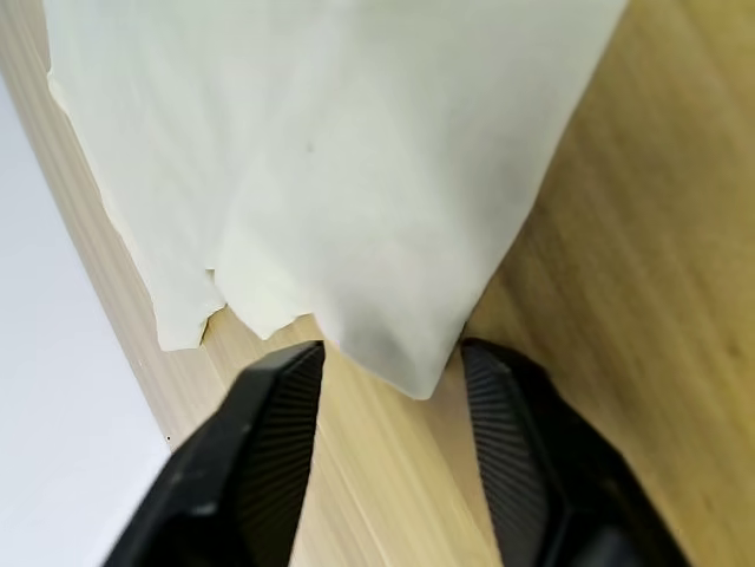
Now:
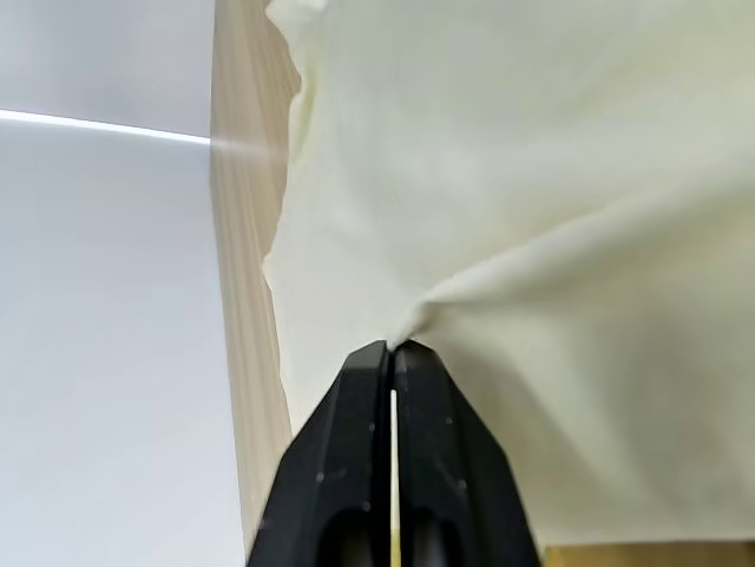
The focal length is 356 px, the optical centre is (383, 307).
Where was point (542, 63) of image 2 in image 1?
out of view
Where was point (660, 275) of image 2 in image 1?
out of view
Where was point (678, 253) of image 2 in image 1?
out of view
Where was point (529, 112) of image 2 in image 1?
out of view
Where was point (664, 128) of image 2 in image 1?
out of view
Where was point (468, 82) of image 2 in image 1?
out of view
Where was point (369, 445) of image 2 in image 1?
on the gripper
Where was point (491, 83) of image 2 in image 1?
out of view
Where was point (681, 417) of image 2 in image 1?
out of view
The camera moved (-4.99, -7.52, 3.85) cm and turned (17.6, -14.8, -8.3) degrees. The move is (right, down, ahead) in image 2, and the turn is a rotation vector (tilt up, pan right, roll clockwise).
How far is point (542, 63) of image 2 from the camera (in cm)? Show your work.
In image 1: out of view, so can't triangulate
Depth by eye ≈ 9.3 cm
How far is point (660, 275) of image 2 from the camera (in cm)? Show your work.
In image 1: out of view, so can't triangulate
Depth by eye ≈ 7.2 cm
